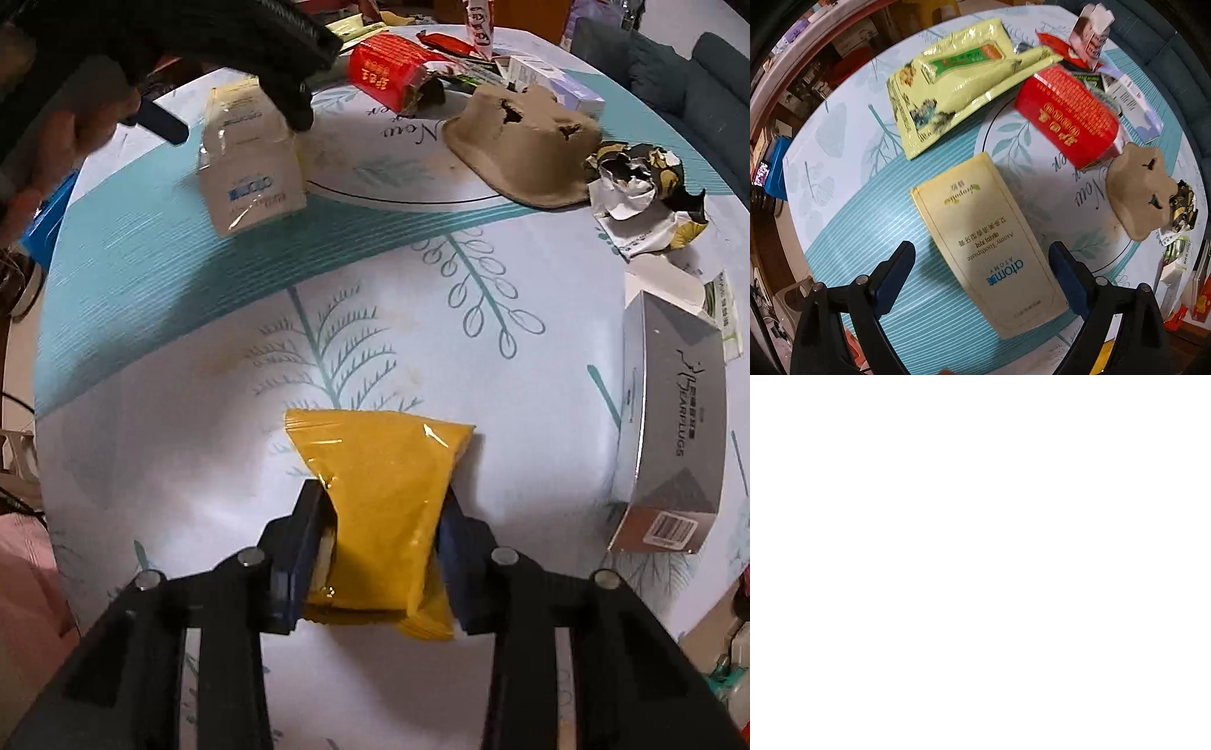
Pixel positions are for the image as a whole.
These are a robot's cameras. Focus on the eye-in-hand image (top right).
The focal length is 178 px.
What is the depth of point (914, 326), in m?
0.122
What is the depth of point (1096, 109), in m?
0.101
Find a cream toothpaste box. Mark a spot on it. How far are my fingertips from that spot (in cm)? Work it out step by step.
Where the fingertips would meet: pixel (979, 242), depth ~ 13.1 cm
Cream toothpaste box: pixel (986, 237), depth ~ 9.2 cm
Forward = object depth - fingertip depth = 9.2 - 13.1 = -3.9 cm
Right of the fingertips ~ 0.4 cm
Down from the fingertips ~ -1.3 cm
Distance = sqrt(forward**2 + right**2 + down**2) = sqrt((-3.9)**2 + 0.4**2 + (-1.3)**2) = 4.1 cm
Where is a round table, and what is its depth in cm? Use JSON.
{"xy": [837, 138], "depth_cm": 14.6}
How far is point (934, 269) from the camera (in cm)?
13.1
